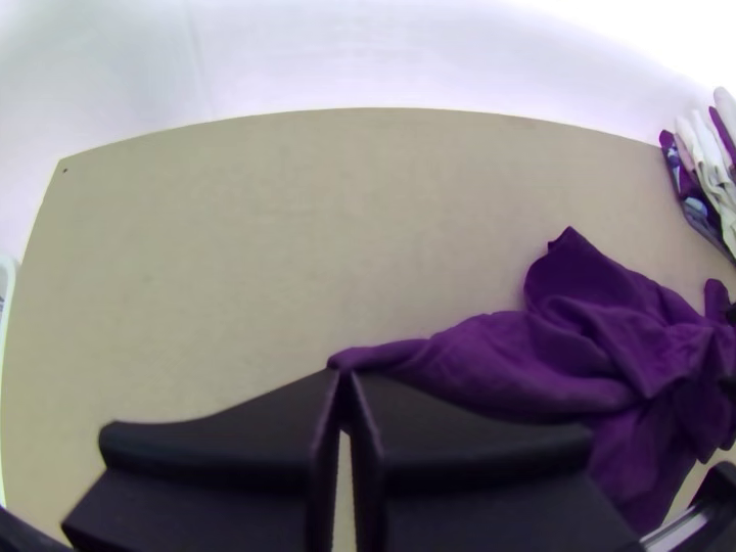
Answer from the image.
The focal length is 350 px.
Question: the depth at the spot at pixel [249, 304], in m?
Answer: That's 0.254 m.

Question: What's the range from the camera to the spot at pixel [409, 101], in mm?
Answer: 415 mm or so.

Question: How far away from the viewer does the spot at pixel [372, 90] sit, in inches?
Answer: Maybe 15.6 in.

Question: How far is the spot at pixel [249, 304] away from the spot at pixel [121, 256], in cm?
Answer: roughly 13.7 cm

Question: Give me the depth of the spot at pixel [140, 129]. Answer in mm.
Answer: About 364 mm.

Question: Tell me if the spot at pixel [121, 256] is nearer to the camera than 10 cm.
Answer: No

